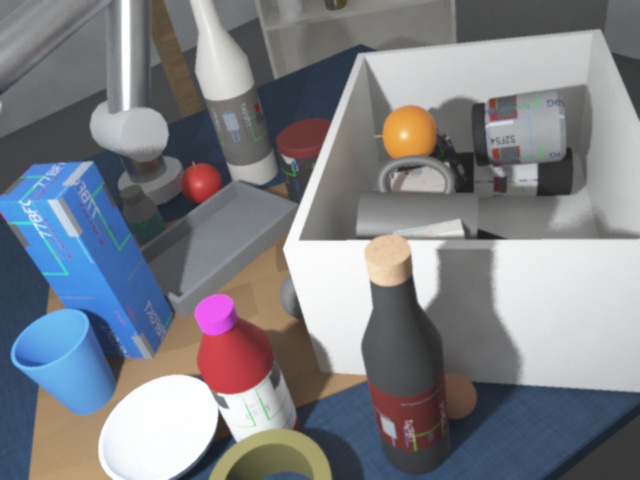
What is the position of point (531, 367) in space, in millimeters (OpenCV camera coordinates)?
(190, 115, 501)

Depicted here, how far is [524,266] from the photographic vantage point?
426mm

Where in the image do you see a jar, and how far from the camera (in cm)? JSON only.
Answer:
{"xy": [519, 129], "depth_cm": 62.0}

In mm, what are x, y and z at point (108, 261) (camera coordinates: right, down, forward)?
(-212, 22, 557)

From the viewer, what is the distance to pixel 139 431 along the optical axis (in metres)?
0.550

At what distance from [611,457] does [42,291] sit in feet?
4.190

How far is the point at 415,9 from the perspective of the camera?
6.015 feet

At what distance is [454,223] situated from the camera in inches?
20.40

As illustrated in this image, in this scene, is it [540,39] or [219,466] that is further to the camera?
[540,39]

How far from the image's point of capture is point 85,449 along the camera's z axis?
21.88 inches

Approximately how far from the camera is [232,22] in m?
4.273

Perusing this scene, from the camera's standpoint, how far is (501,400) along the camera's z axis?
514mm

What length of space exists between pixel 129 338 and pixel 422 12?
1594 millimetres

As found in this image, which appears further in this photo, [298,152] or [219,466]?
[298,152]

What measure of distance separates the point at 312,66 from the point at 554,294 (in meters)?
0.889

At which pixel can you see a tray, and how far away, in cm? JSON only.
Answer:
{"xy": [214, 242], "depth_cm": 77.3}

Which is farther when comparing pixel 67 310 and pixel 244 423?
pixel 67 310

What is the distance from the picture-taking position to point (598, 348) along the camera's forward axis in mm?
467

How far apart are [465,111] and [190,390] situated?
20.19 inches
